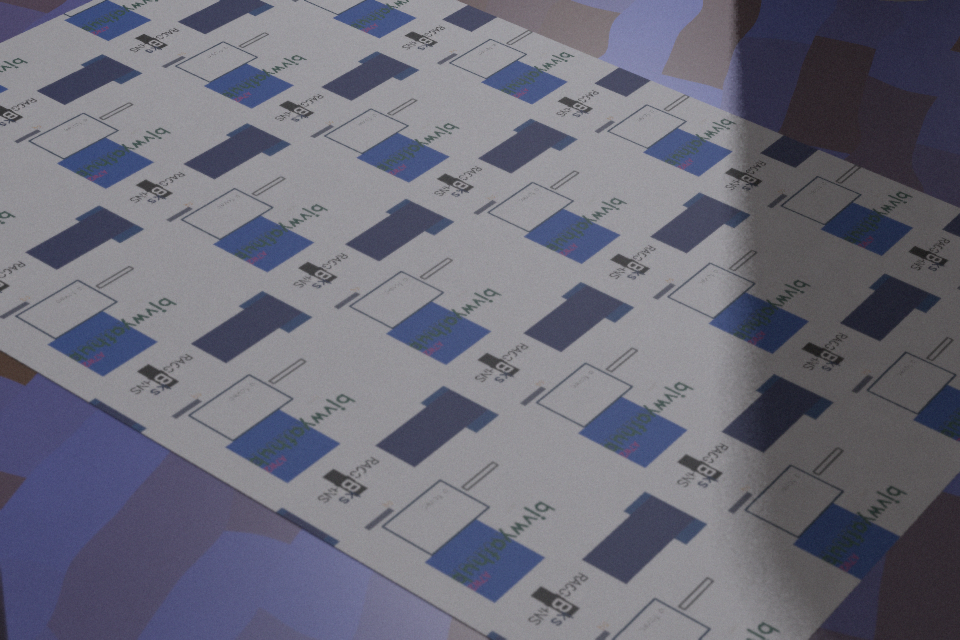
From the camera, how far is pixel (575, 533)? Measure in centimeters. Answer in JSON. -> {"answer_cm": 42.7}
camera to pixel (379, 547) distance pls
Measure in centimeters. Answer in JSON. -> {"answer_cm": 41.9}
Pixel (567, 301) or pixel (523, 633), which one's closer? Answer in JSON. -> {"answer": "pixel (523, 633)"}
Range to pixel (158, 185)? Measure in centimeters. Answer in JSON. -> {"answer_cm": 52.4}
How far into the scene is pixel (377, 253), counting from the camera? Measure in centimeters. Answer in JSON. -> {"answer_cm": 50.6}
i need the depth for pixel (272, 337)
Measure in centimeters. Answer in JSON. -> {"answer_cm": 47.5}
Estimate the real-world distance between pixel (567, 301) and pixel (158, 185). Measure in centimeters. Answer in JSON. -> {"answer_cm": 11.3}
